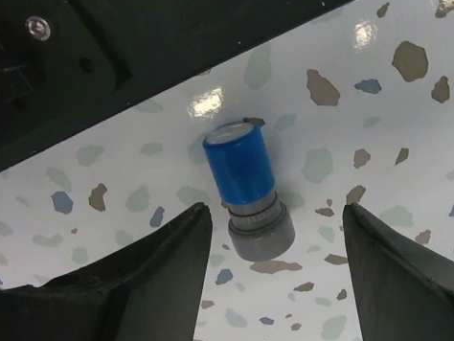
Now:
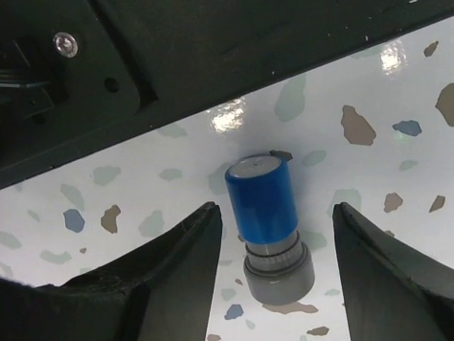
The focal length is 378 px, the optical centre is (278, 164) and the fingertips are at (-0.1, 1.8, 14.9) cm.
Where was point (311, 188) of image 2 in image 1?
[284, 150]
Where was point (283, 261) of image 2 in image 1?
[264, 219]
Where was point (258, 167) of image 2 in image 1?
[232, 133]
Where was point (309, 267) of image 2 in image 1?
[289, 225]
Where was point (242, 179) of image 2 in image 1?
[218, 145]
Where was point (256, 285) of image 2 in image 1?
[241, 246]
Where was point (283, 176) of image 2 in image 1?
[257, 141]
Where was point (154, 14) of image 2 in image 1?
out of view
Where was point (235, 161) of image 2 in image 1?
[211, 130]
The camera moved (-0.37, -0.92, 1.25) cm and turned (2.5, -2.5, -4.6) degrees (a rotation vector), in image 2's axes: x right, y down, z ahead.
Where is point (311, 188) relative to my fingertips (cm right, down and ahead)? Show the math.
Match in image 1: (284, 150)
Lens distortion: small
Corrected for the turn = (284, 150) rotated by (-2.5, 2.5, 4.6) degrees = (301, 168)
Parallax in y = 168 - 188 = -20 px
Pixels from centre = 168 - 164 = 4 px
Depth = (focal length * move down - pixels from centre * move ahead) / parallax = (378 * (-0.92) - 4 * 1.25) / (-20) = (-347.76 - 5) / (-20) = -352.76 / (-20) = 17.6 cm
Right of the camera = (x - centre x) * depth / focal length = (311 - 278) * 17.6 / 378 = 1.5 cm
Down from the camera = (y - centre y) * depth / focal length = (188 - 164) * 17.6 / 378 = 1.1 cm
From the fingertips = (right, down, depth) - fingertips = (1.5, 1.1, 17.6) - (-0.1, 1.8, 14.9) = (1.6, -0.7, 2.7) cm
Between the fingers? no
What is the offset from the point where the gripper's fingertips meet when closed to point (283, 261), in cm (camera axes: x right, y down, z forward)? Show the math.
Match in image 1: (264, 219)
Lens distortion: small
Corrected for the turn = (264, 219) rotated by (-2.5, 2.5, 4.6) degrees = (275, 235)
Parallax in y = 235 - 261 = -26 px
Pixels from centre = 235 - 164 = 71 px
Depth = (focal length * move down - pixels from centre * move ahead) / parallax = (378 * (-0.92) - 71 * 1.25) / (-26) = (-347.76 - 88.75) / (-26) = -436.51 / (-26) = 16.8 cm
Right of the camera = (x - centre x) * depth / focal length = (283 - 278) * 16.8 / 378 = 0.2 cm
Down from the camera = (y - centre y) * depth / focal length = (261 - 164) * 16.8 / 378 = 4.3 cm
From the fingertips = (right, down, depth) - fingertips = (0.2, 4.3, 16.8) - (-0.1, 1.8, 14.9) = (0.3, 2.5, 1.9) cm
Between the fingers? no
